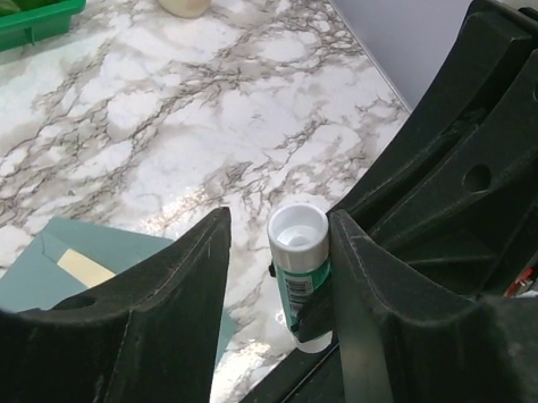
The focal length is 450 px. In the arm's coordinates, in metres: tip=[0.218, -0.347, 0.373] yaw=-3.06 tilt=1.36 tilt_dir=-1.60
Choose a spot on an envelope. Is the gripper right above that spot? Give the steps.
Envelope: at (34, 284)
Spot straight below the gripper: (279, 220)
Offset right in the image ≈ -0.092 m
Offset up in the image ≈ 0.032 m (measured in the arm's xy plane; from this camera angle, the point appears below the landing spot)
Image right, in the arm's axes = (cos(yaw), sin(yaw)) = (cos(-3.06), sin(-3.06)) = (-0.997, -0.082)
Image up, in the arm's axes = (-sin(yaw), cos(yaw)) = (0.082, -0.997)
Move = offset right × image right + offset up × image up = -0.092 × (-0.997, -0.082) + 0.032 × (0.082, -0.997) = (0.094, -0.024) m
Target = tip + move = (0.218, -0.347) + (0.094, -0.024) = (0.312, -0.371) m
Length of the move = √(0.094² + (-0.024)²) = 0.097 m
Lined up (within 0.02 m)? 0.097 ≥ 0.02, so no
